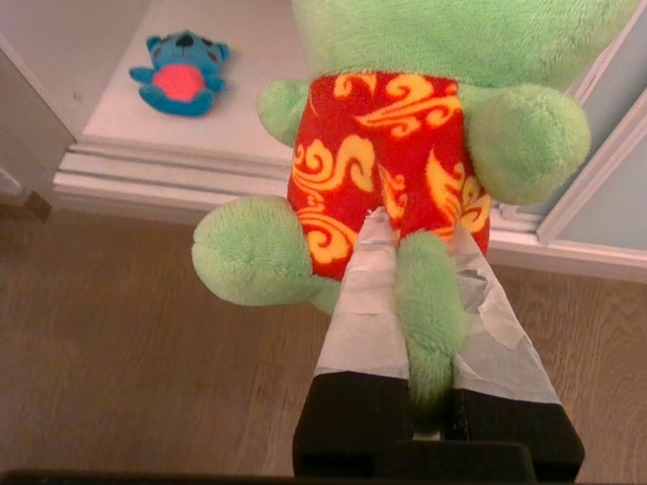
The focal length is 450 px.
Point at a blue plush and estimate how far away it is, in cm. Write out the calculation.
Location: (181, 80)
Edges: (164, 112), (194, 33)
Apparent size = √((194 - 164)² + (112 - 33)²) = 85 px
Real size ≈ 15.3 cm
Depth = focal length · real size / apparent size = 450 · 15.3 / 85 = 81.0 cm
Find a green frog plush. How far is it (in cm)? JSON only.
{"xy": [433, 125], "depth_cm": 13.0}
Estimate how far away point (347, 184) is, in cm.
13.6
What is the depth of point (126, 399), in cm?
66.9
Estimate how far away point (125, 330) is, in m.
0.712
